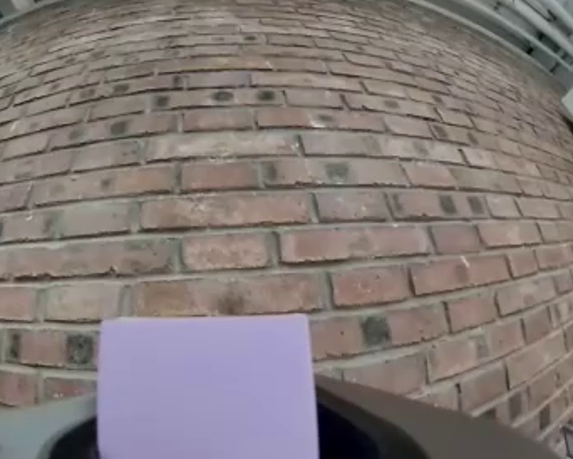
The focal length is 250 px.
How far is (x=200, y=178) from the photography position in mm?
346

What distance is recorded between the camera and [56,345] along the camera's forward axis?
0.208m

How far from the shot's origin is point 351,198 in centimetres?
38.4

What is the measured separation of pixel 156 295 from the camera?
26.6 centimetres

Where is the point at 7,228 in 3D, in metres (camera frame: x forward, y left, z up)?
(0.245, 0.422, 0.009)

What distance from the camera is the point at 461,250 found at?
394 mm

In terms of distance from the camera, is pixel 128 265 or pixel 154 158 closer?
pixel 128 265

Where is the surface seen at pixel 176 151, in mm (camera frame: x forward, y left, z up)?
(359, 166, 124)

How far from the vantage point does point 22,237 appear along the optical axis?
24.8cm

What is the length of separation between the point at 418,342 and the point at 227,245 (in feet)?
0.937

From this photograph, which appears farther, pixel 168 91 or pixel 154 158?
pixel 168 91

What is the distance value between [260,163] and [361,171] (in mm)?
164

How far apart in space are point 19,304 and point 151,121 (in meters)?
0.355

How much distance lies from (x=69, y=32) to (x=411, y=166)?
40.29 inches

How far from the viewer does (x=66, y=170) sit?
308mm

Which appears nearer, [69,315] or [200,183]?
[69,315]

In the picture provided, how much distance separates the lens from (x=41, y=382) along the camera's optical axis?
18.4 cm

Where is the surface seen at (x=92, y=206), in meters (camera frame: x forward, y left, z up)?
(0.293, 0.271, 0.036)

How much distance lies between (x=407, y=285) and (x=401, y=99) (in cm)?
43.2

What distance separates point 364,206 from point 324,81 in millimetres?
310

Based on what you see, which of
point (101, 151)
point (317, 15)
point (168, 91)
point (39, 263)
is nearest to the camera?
point (39, 263)

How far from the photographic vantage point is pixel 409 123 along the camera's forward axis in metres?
0.508

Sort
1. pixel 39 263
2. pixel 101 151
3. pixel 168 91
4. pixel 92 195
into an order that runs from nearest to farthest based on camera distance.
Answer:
pixel 39 263, pixel 92 195, pixel 101 151, pixel 168 91
